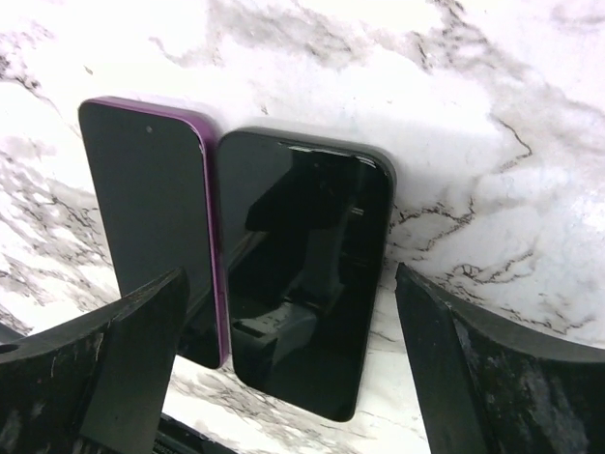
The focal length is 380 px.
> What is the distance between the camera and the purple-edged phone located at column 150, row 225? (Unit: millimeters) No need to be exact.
around 185 millimeters
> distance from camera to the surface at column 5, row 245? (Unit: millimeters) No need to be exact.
around 272 millimeters
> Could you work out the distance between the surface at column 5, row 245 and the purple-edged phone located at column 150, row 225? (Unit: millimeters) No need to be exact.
around 166 millimeters
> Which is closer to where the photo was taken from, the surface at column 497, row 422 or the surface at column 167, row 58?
the surface at column 497, row 422
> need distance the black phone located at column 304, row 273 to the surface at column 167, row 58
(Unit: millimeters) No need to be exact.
around 105 millimeters
